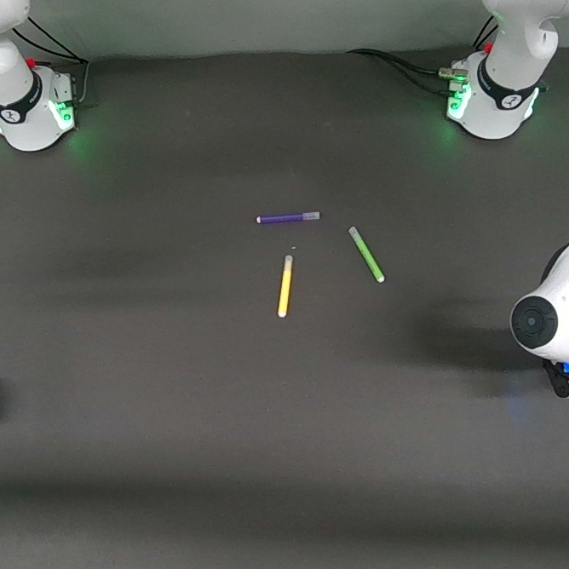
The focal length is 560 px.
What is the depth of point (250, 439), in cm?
102.7
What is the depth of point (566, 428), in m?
1.005
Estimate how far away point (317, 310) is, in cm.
110.7
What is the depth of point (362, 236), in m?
1.152
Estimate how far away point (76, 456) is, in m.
1.026
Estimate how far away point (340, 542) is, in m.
0.957
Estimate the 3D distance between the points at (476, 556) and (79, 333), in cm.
83.0
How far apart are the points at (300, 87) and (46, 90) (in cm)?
56.6
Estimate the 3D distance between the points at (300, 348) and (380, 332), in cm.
16.0
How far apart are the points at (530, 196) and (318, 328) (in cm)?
54.1
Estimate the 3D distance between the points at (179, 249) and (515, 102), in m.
0.750
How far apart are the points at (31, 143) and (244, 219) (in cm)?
51.3
